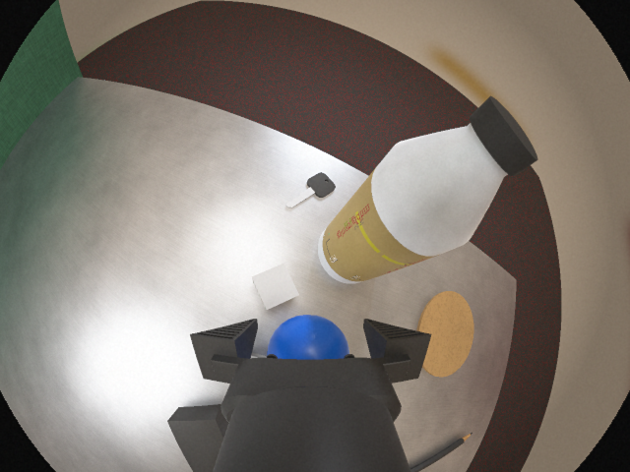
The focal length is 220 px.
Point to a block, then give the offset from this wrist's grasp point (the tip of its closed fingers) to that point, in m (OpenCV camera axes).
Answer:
(199,435), offset (-0.079, 0.083, -0.043)

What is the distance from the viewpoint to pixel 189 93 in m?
1.23

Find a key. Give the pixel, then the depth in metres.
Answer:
(315,188), 0.213 metres

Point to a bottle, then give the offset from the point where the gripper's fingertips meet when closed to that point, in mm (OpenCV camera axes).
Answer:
(425, 197), offset (46, -74, -58)

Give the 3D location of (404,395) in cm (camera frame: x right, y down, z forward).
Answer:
(9.0, 16.1, 16.6)

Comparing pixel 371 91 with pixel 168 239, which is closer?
pixel 168 239

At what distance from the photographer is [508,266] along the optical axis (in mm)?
1521

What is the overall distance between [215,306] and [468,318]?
0.28 metres

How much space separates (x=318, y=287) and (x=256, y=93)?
169.1cm

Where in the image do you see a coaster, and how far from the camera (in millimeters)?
[447, 332], 197 millimeters

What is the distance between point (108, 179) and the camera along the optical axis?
15.8cm

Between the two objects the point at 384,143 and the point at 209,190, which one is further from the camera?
the point at 384,143

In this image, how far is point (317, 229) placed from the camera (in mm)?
202

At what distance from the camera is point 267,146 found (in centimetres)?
22.0

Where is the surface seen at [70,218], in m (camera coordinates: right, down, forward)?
(-0.271, -0.019, 0.130)

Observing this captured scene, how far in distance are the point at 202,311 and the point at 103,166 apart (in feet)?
0.69

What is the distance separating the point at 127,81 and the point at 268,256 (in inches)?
98.17

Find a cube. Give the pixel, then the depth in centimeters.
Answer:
[275, 286], 15.0 centimeters

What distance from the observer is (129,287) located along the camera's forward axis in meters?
0.14

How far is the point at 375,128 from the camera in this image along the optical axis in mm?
1548

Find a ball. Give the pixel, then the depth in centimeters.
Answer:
(308, 339), 11.8 centimeters

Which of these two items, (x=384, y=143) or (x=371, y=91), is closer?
(x=384, y=143)

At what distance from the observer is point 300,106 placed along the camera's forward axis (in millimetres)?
1420
